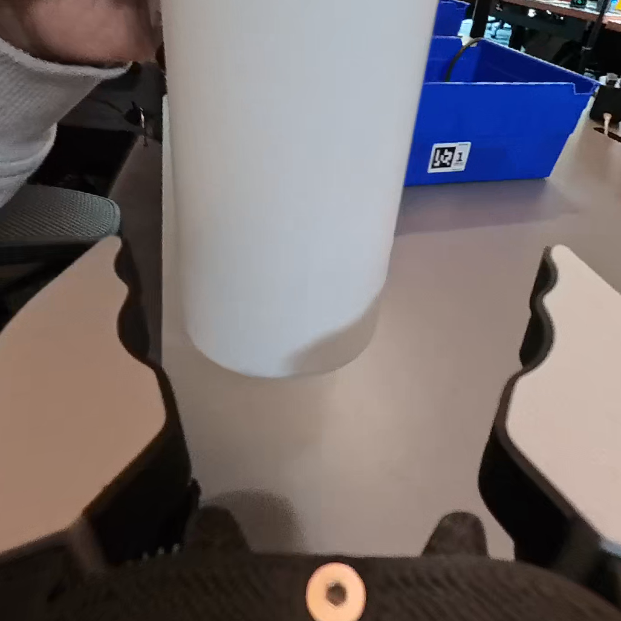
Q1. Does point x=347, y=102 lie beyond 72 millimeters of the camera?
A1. yes

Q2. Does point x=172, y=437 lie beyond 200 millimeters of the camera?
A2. no

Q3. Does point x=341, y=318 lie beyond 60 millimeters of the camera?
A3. yes

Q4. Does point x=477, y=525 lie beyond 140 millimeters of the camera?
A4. no

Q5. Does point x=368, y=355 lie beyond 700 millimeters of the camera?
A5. no

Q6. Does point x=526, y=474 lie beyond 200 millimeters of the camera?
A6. no

